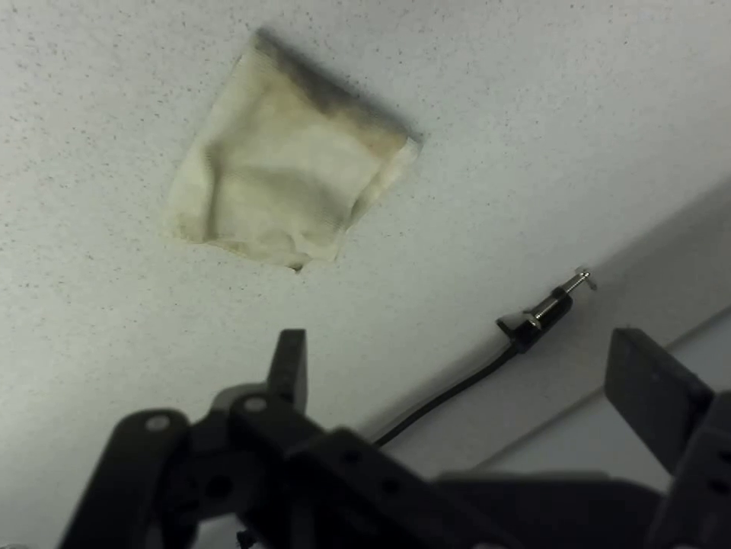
**Question:** Next: point 363,59 or point 532,242, which is closer to the camera?
**Answer:** point 363,59

**Question:** Next: point 165,477 or point 145,98, which is closer to the camera?
**Answer:** point 165,477

**Question:** Next: point 211,345 or point 423,43, which is closer to the camera?
**Answer:** point 423,43

**Question:** how far away is point 379,396 from the camera in this shot
I need it in inches.
**Answer:** 27.1 in

